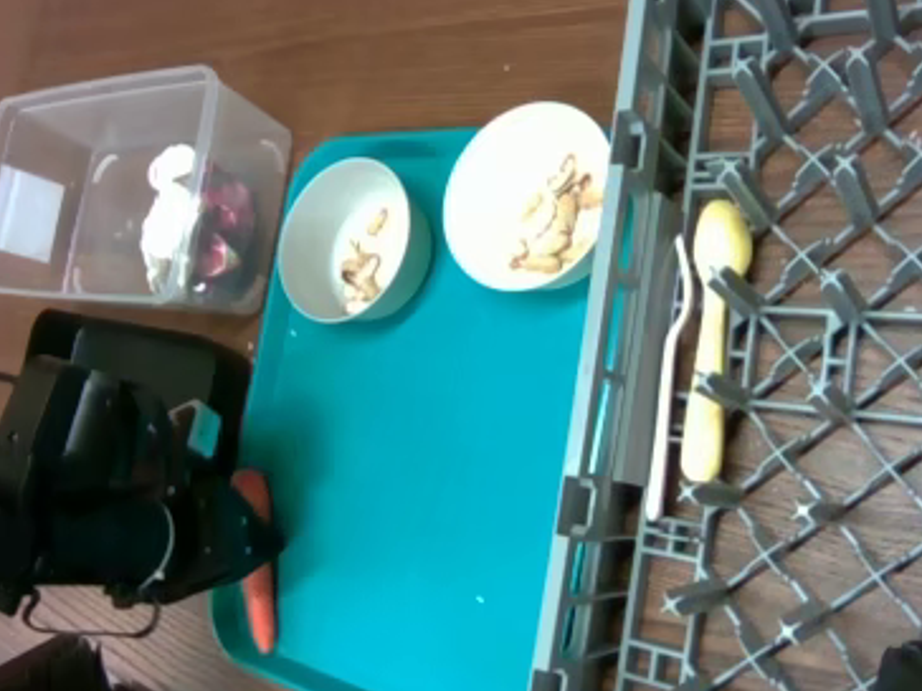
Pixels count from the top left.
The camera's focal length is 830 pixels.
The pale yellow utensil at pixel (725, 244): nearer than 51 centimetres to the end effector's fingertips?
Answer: Yes.
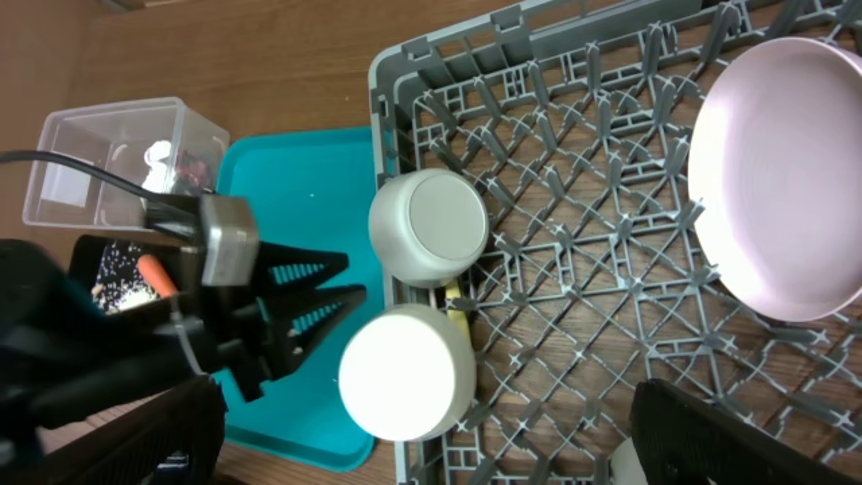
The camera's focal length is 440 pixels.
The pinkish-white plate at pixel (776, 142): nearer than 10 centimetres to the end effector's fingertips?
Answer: No.
